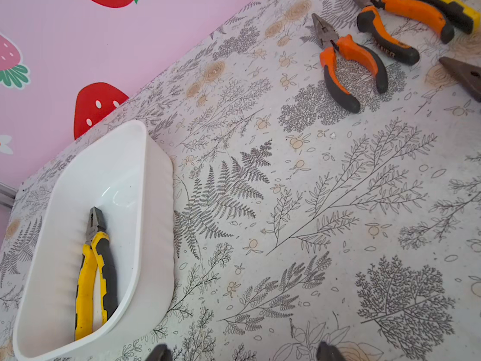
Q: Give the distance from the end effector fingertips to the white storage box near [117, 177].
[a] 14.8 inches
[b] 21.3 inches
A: [a]
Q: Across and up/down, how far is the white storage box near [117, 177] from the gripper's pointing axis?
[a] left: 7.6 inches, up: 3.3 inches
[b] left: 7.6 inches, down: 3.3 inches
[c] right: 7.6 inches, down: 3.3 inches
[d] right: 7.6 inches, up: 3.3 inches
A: [b]
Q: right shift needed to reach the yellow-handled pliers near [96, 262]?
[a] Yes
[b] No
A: [b]
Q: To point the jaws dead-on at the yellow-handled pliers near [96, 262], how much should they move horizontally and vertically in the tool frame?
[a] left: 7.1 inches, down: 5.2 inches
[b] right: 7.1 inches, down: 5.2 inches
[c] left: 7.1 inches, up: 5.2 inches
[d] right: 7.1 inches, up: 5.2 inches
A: [a]
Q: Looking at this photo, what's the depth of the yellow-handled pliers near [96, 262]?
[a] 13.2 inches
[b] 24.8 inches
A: [a]
